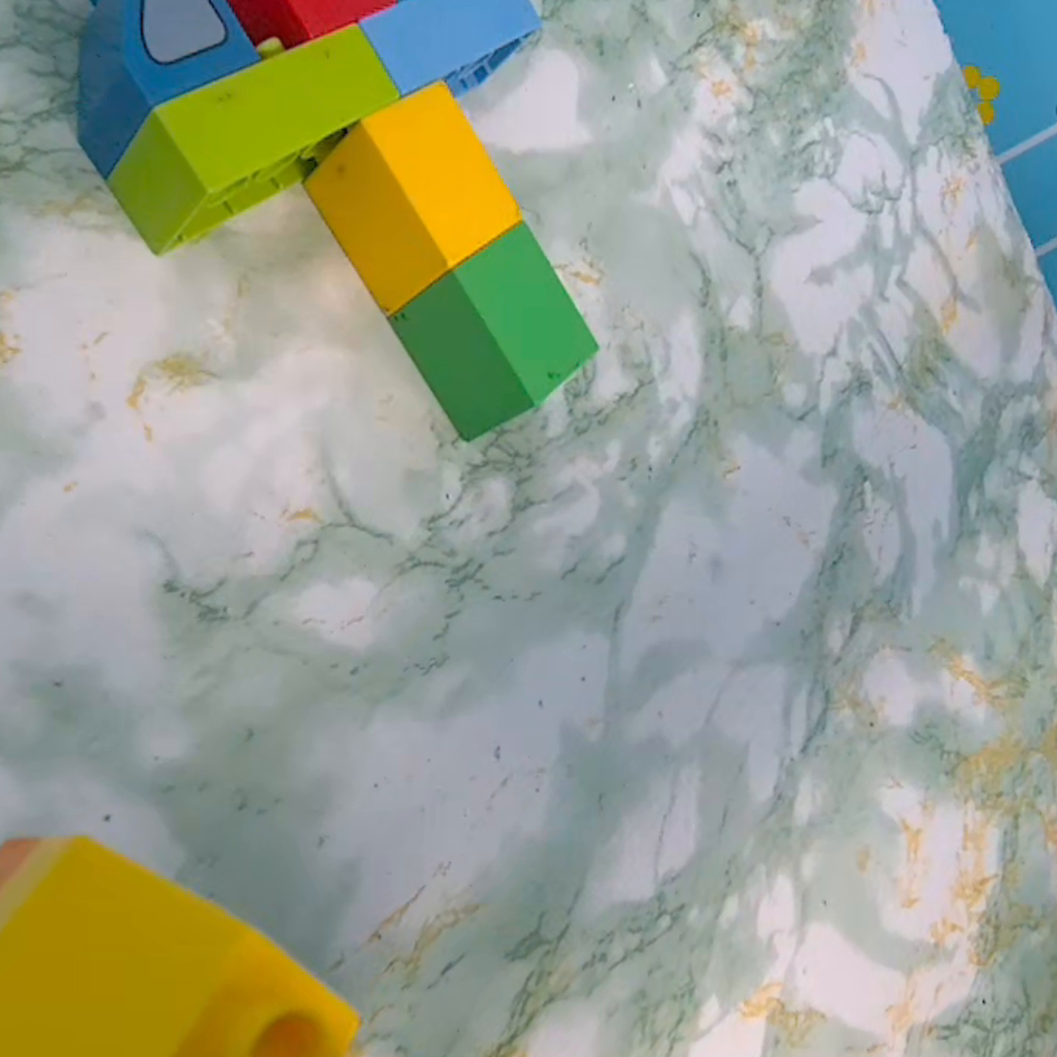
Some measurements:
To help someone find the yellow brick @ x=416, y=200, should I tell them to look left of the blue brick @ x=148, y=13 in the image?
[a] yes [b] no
b
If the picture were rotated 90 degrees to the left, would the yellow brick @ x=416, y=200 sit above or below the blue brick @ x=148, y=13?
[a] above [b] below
a
